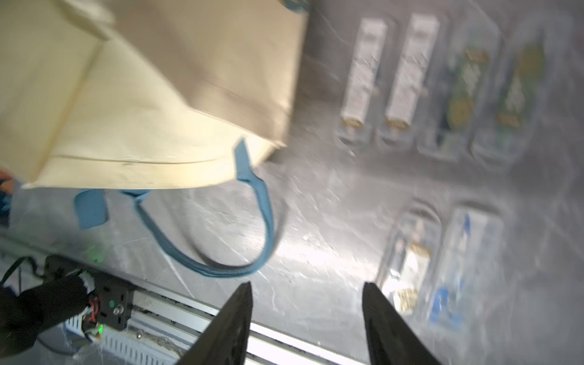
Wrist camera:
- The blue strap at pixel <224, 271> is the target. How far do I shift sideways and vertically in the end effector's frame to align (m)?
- left by 0.11 metres, down by 0.15 metres
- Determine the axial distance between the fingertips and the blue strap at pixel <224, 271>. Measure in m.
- 0.14 metres
